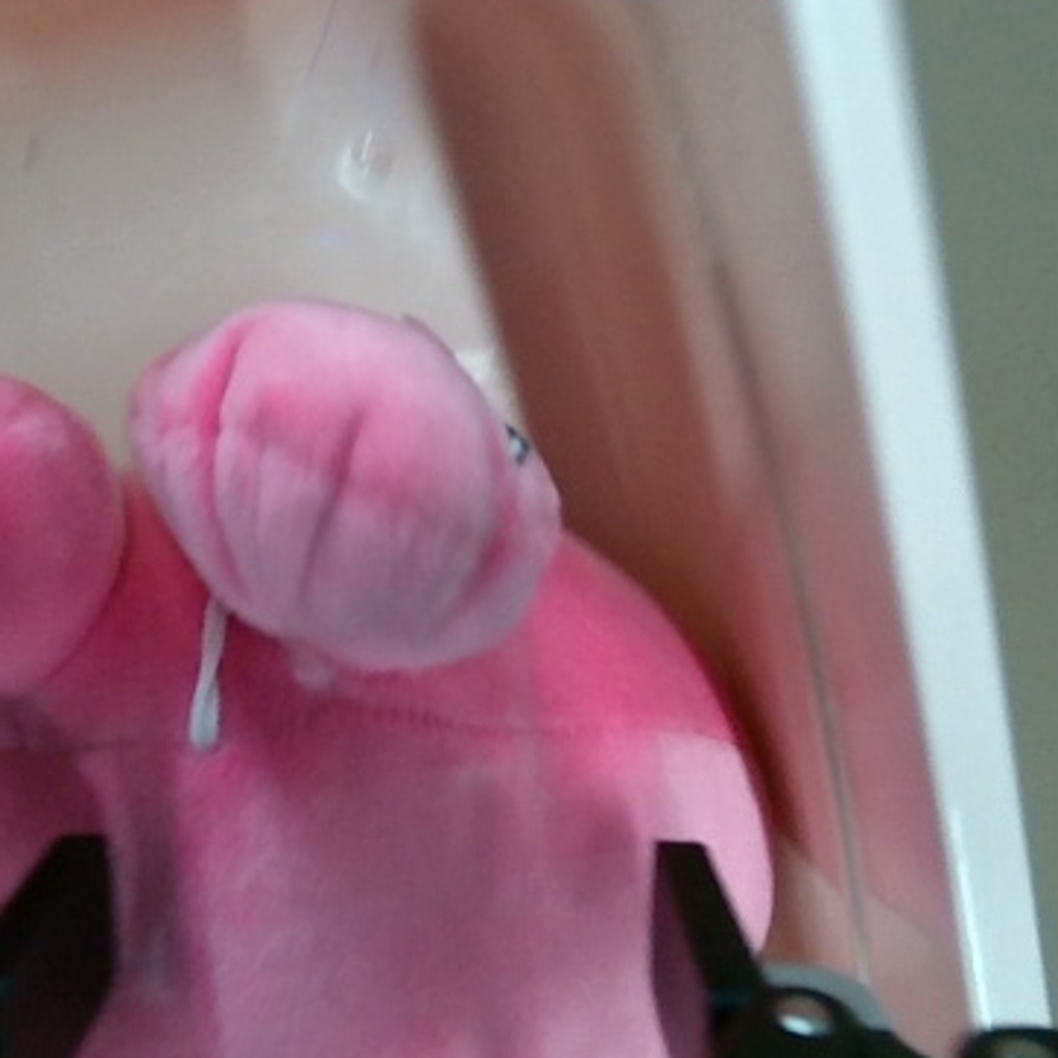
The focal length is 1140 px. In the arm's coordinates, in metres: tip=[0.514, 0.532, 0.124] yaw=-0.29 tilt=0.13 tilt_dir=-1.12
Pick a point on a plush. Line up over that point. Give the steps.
Plush: pixel (378, 735)
Going straight down, the gripper lands at: (391, 878)
Gap right in the image ≈ -0.002 m
Gap up in the image ≈ 0.019 m
Image right, in the arm's axes = (cos(yaw), sin(yaw)) = (cos(-0.29), sin(-0.29)) = (0.958, -0.286)
Image up, in the arm's axes = (-sin(yaw), cos(yaw)) = (0.286, 0.958)
Move = gap right × image right + gap up × image up = -0.002 × (0.958, -0.286) + 0.019 × (0.286, 0.958) = (0.004, 0.019) m
Target = tip + move = (0.514, 0.532) + (0.004, 0.019) = (0.518, 0.551) m
Length of the move = √(0.004² + 0.019²) = 0.019 m
Lined up already (within 0.02 m)? 0.019 < 0.02, so yes
